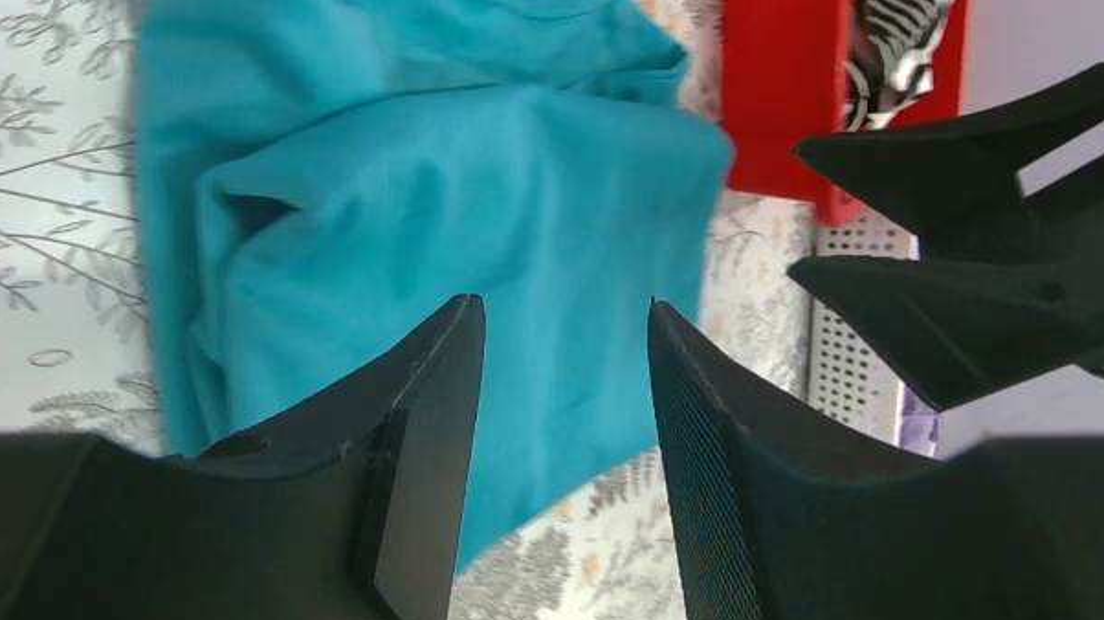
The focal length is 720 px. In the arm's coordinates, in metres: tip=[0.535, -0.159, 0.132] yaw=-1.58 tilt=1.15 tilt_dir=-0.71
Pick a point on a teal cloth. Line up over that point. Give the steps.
Teal cloth: at (384, 127)
Going straight down, the gripper lands at: (316, 274)
Offset right in the picture ≈ 0.013 m
Offset up in the picture ≈ 0.039 m
Picture right, in the arm's axes = (cos(yaw), sin(yaw)) = (cos(-1.58), sin(-1.58)) = (-0.009, -1.000)
Picture up, in the arm's axes = (-sin(yaw), cos(yaw)) = (1.000, -0.009)
Move = offset right * picture right + offset up * picture up = 0.013 * (-0.009, -1.000) + 0.039 * (1.000, -0.009) = (0.039, -0.013) m
Target = tip + move = (0.535, -0.159) + (0.039, -0.013) = (0.574, -0.172) m
Distance to move = sqrt(0.039^2 + (-0.013)^2) = 0.041 m
Already lined up (within 0.02 m)? 0.041 >= 0.02, so no
